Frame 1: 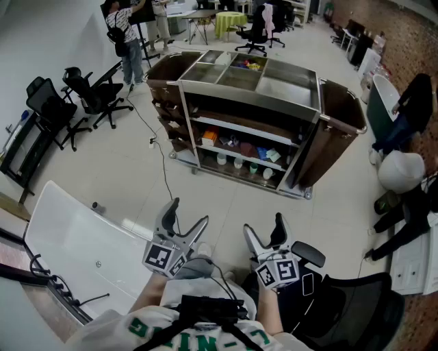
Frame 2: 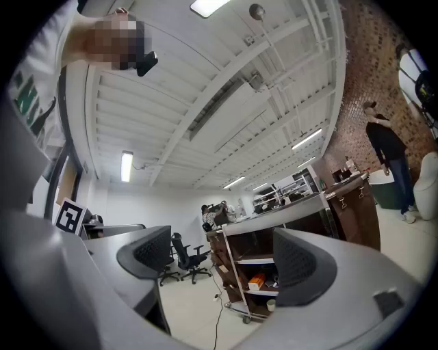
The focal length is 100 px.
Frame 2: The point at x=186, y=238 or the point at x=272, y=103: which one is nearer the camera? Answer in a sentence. The point at x=272, y=103 is nearer.
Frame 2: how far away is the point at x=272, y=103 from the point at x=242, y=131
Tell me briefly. About 96 centimetres.
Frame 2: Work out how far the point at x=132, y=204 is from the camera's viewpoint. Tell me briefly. Around 262 centimetres.
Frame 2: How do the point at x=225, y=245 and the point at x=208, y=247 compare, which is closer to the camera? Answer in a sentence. The point at x=225, y=245 is nearer.
